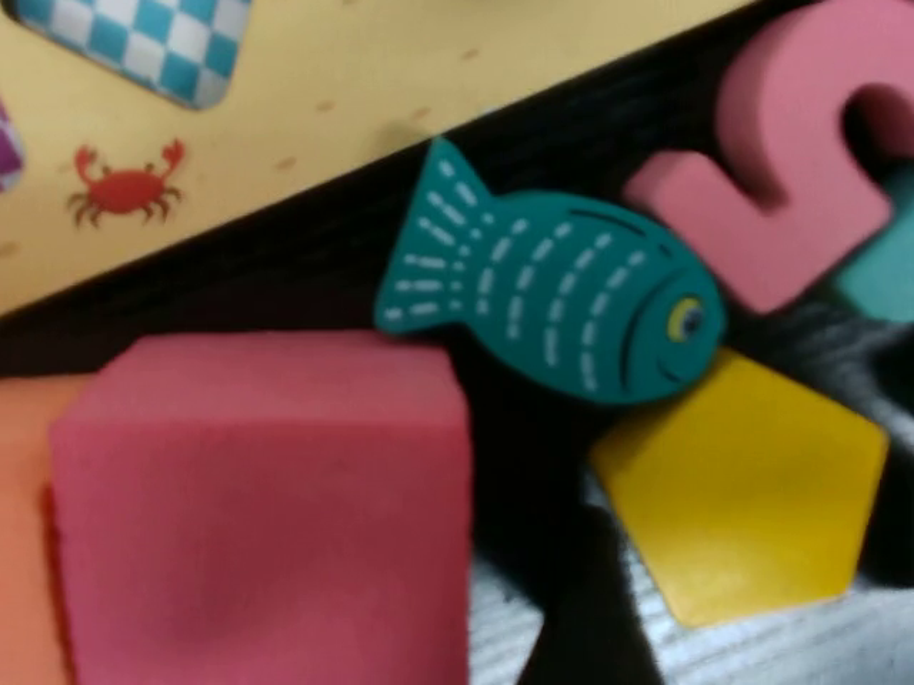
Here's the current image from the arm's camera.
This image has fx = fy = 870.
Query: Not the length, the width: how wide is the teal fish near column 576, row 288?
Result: 22 millimetres
